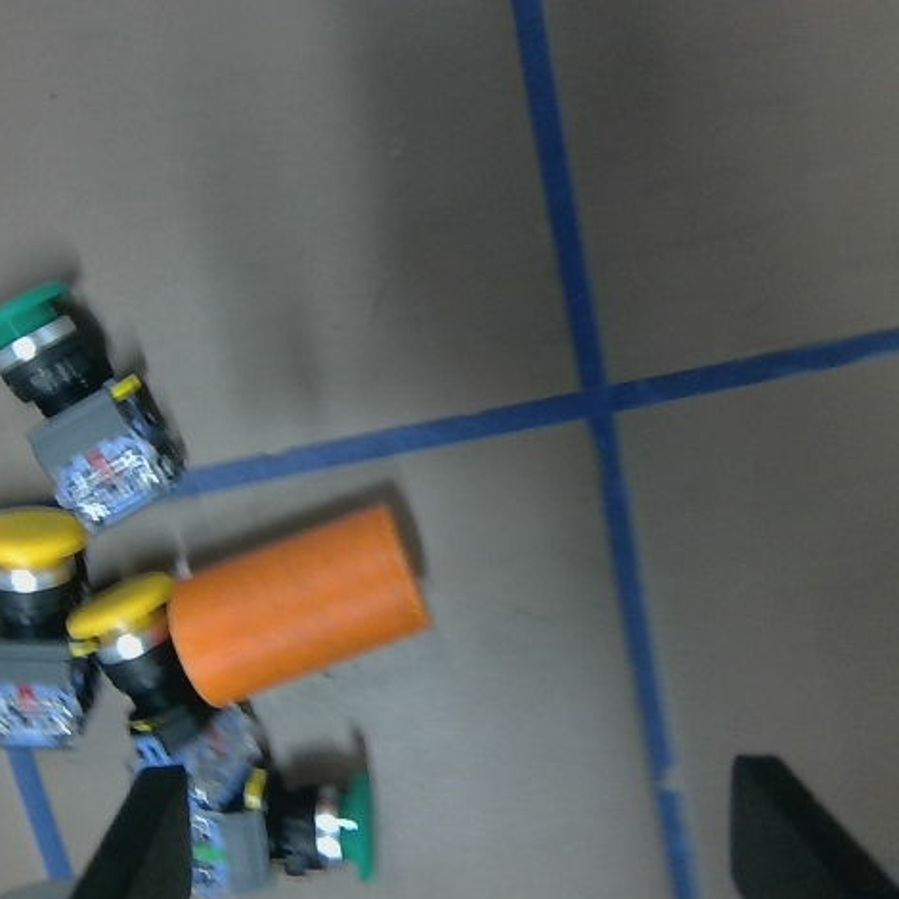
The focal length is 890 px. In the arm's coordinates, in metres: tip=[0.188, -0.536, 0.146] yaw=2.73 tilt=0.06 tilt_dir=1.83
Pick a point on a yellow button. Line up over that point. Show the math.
Yellow button: at (27, 536)
Where the gripper would land: (410, 575)
Error right in the image ≈ -0.126 m
Error up in the image ≈ 0.015 m
Image right, in the arm's axes = (cos(yaw), sin(yaw)) = (cos(2.73), sin(2.73)) = (-0.916, 0.400)
Image up, in the arm's axes = (-sin(yaw), cos(yaw)) = (-0.400, -0.916)
Move = error right * image right + error up * image up = -0.126 * (-0.916, 0.400) + 0.015 * (-0.400, -0.916) = (0.109, -0.064) m
Goal = tip + move = (0.188, -0.536) + (0.109, -0.064) = (0.297, -0.600) m
Length of the move = sqrt(0.109^2 + (-0.064)^2) = 0.126 m
Lined up before moving (within 0.02 m)? 0.126 >= 0.02, so no
